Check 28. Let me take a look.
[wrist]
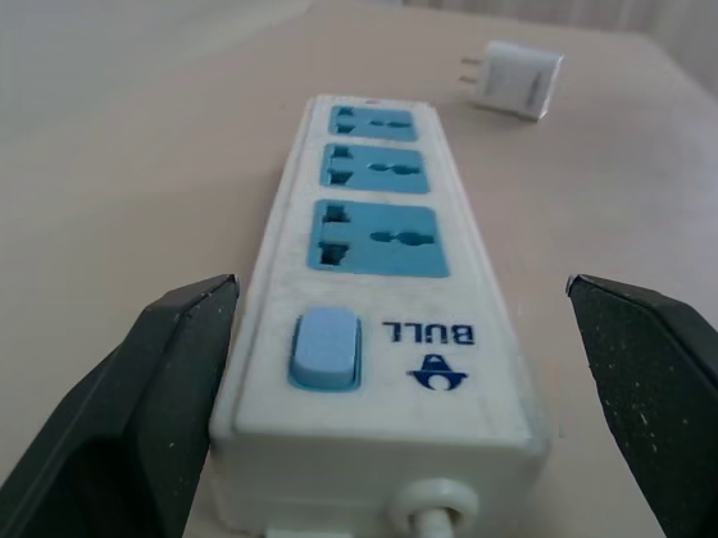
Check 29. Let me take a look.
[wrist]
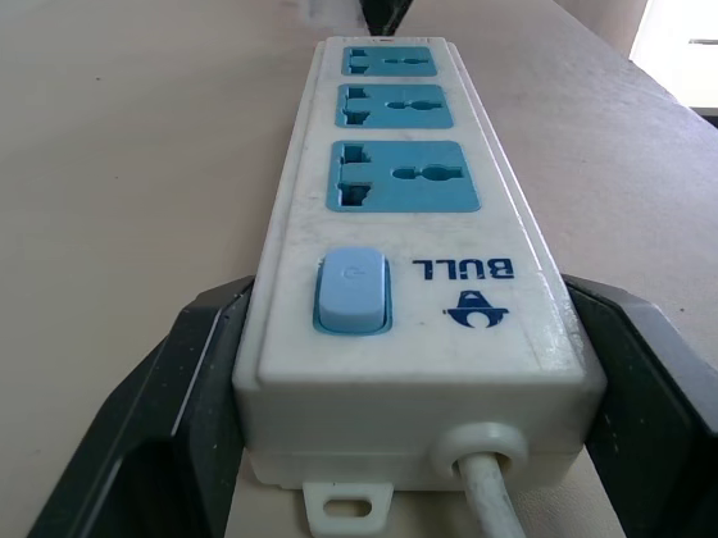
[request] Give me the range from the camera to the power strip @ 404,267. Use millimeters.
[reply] 94 mm.
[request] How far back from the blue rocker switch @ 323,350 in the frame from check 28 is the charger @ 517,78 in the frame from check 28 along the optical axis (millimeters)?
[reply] 205 mm.
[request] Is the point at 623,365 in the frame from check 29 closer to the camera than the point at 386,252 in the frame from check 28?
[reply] Yep.
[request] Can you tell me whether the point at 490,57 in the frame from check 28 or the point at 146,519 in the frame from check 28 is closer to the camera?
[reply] The point at 146,519 in the frame from check 28.
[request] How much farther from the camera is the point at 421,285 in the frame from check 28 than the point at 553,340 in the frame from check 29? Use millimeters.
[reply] 32 mm.
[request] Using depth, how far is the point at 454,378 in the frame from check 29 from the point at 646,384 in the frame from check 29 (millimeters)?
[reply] 25 mm.
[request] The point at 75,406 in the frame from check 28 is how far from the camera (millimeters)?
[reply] 62 mm.
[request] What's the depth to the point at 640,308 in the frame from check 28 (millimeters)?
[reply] 79 mm.
